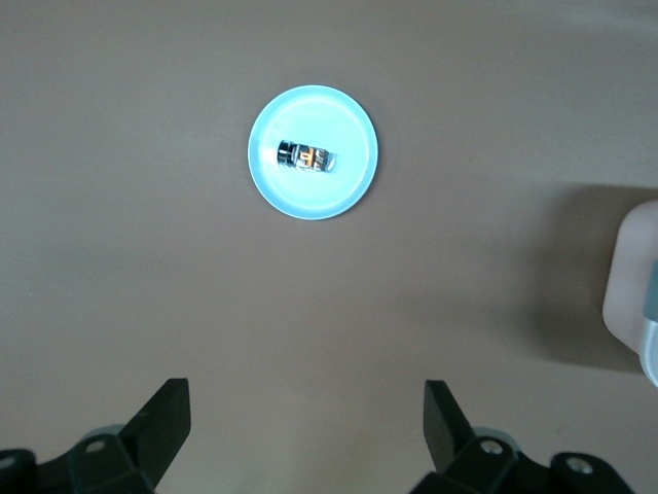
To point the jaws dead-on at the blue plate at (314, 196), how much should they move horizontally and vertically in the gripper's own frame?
0.02m left, 0.11m up
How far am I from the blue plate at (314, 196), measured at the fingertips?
Roughly 0.44m
